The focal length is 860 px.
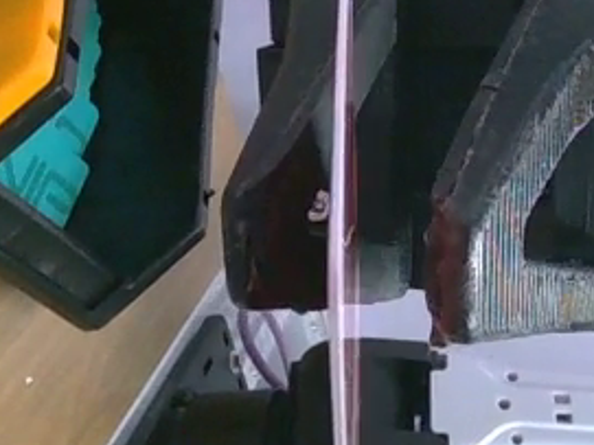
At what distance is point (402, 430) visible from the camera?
0.416 meters

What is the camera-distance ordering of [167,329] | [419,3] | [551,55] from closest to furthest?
[551,55]
[419,3]
[167,329]

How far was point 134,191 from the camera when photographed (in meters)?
0.394

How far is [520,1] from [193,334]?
0.424 meters

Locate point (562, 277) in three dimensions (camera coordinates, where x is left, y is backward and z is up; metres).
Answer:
(-0.038, -0.122, -0.008)

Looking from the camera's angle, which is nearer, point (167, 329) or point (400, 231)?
point (400, 231)

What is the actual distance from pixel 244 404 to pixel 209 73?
0.175 m

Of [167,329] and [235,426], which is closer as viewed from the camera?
[235,426]

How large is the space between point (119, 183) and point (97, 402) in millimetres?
112

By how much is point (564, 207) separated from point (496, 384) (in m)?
0.312

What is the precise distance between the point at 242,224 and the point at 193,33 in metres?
0.328

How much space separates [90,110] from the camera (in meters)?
0.412

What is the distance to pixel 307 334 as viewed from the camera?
74.7cm

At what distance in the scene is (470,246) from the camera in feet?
0.303

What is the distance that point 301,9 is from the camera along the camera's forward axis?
14.5cm

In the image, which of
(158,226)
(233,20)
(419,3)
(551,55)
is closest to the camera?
(551,55)

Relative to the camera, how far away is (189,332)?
0.537 m

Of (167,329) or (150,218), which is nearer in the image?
(150,218)

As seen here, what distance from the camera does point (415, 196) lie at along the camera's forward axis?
0.154 metres

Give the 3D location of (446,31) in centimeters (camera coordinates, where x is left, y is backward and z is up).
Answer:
(-2.6, -15.1, 3.4)

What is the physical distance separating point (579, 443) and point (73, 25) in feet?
0.980

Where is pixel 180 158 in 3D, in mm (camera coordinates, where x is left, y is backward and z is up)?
(53, -396, 29)

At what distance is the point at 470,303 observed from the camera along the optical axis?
0.317 feet
